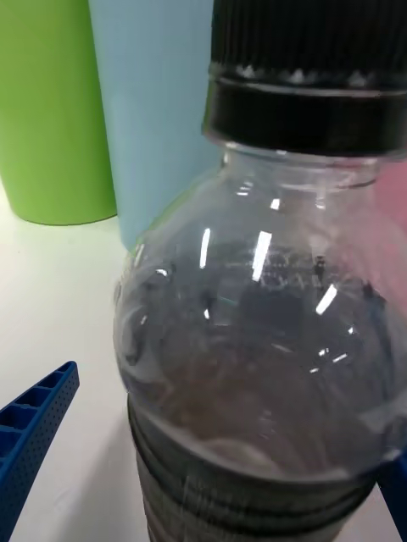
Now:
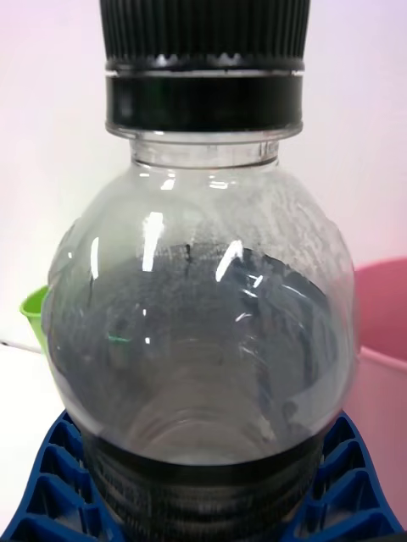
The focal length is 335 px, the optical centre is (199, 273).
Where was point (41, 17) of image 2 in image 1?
out of view
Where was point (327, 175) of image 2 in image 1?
out of view
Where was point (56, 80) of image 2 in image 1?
out of view
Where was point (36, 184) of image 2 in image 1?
out of view
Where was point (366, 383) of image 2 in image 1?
out of view
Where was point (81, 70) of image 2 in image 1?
out of view
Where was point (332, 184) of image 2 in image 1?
out of view
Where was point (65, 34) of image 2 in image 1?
out of view
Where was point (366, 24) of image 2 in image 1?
out of view
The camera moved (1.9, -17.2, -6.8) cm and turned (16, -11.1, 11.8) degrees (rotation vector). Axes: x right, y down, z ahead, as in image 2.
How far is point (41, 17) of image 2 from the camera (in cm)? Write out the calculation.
Same point in image 1: out of view, so can't triangulate
Depth by eye ≈ 38.6 cm
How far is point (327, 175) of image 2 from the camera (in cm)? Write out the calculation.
Same point in image 1: out of view, so can't triangulate
Depth by eye ≈ 33.9 cm
